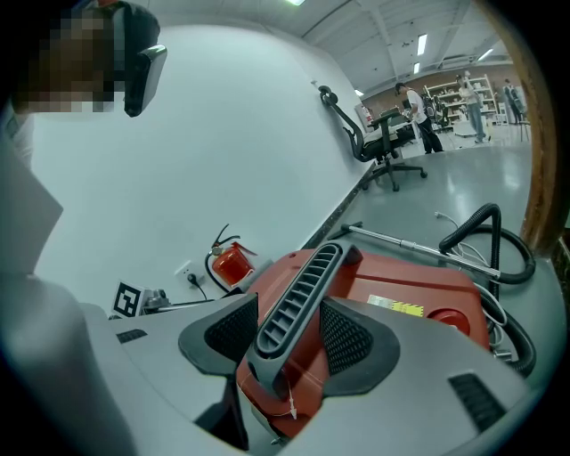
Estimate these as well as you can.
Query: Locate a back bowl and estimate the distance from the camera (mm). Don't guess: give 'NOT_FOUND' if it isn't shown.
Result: NOT_FOUND
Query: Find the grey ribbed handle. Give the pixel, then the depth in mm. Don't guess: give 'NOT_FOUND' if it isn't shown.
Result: x=298, y=298, 99 mm
